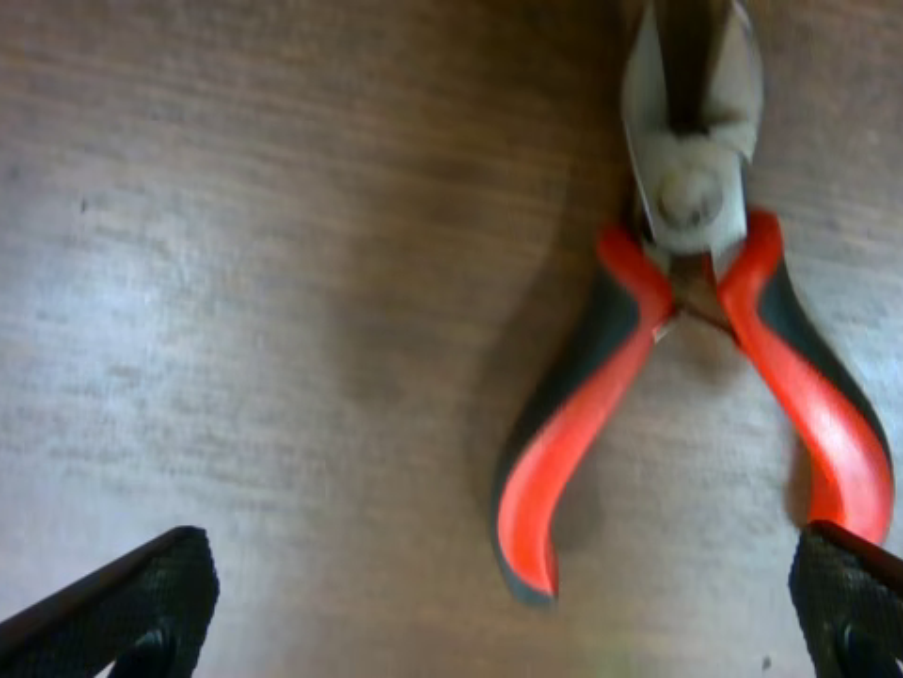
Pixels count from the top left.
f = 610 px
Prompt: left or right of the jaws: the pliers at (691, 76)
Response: Right.

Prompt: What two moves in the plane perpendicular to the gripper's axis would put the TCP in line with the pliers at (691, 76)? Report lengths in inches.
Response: 0.9 in right, 2.7 in up.

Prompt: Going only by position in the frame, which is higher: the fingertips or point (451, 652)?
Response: The fingertips.

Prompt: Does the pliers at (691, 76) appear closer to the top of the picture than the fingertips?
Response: Yes.

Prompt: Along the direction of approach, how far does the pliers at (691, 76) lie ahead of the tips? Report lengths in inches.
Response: About 0.5 in.

